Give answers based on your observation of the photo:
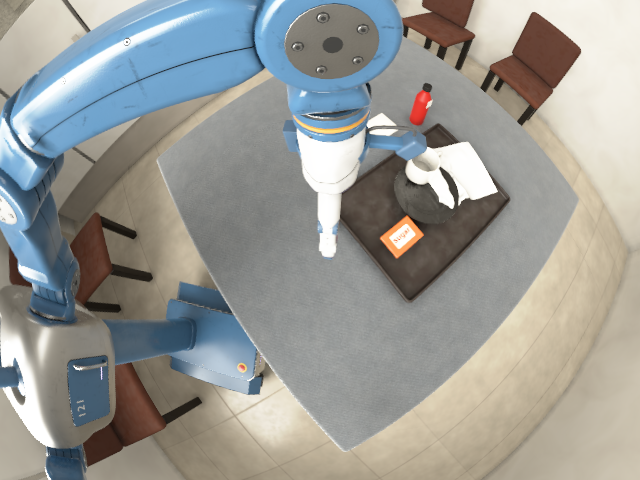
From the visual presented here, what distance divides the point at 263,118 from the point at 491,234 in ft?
2.825

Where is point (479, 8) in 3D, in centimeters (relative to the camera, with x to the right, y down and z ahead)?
(148.5, -215.6, 125.6)

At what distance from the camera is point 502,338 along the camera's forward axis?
3.910ft

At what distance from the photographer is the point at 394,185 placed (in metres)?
0.668

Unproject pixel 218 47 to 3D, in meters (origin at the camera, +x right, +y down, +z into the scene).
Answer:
(-0.046, -0.087, 0.083)

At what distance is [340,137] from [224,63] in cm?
9.4

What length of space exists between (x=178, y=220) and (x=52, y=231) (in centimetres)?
151.6

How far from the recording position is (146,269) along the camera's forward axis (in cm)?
150.9

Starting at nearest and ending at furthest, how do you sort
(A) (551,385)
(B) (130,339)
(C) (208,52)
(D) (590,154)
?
(C) (208,52)
(B) (130,339)
(A) (551,385)
(D) (590,154)

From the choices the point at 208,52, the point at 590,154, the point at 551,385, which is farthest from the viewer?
the point at 590,154

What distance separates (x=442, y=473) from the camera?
0.985 meters

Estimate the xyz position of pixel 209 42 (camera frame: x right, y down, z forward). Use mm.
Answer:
(-49, -87, 79)

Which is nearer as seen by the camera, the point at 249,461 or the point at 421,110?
the point at 421,110

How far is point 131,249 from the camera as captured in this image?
156.3 cm

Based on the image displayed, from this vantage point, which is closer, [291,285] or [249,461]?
[291,285]

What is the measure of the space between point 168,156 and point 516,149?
4.446 feet

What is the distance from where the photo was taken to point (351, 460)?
1.091 m

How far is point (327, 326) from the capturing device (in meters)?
0.625

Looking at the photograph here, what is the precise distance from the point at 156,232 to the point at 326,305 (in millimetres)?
1554

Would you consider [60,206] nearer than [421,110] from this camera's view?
No

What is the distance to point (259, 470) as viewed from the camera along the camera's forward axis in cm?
110.1

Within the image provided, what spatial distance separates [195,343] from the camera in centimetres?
109.2

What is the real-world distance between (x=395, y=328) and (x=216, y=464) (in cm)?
167.2
